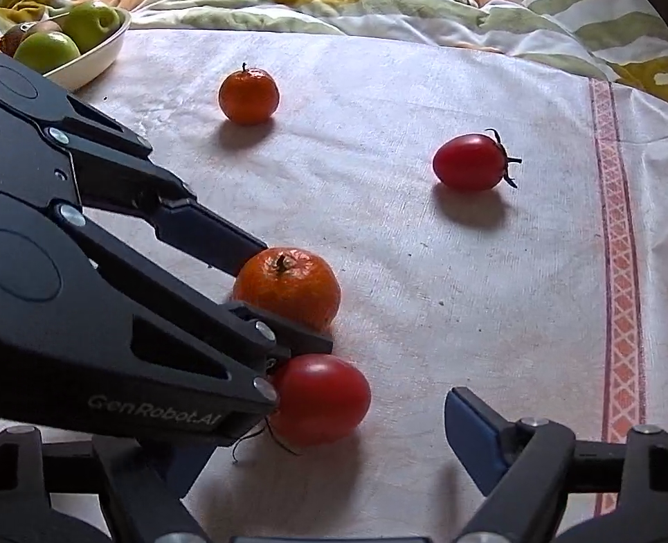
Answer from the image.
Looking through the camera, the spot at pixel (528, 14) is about 78.1 centimeters away.
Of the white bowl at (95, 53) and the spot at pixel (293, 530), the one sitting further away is the white bowl at (95, 53).
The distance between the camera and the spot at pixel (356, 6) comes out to 86.4 centimeters.
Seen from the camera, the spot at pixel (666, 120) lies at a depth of 27.6 centimeters.
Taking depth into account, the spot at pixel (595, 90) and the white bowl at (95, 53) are 37.3 centimeters apart.
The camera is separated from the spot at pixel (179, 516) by 6.4 centimeters.
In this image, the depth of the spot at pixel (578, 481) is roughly 8.2 centimeters.
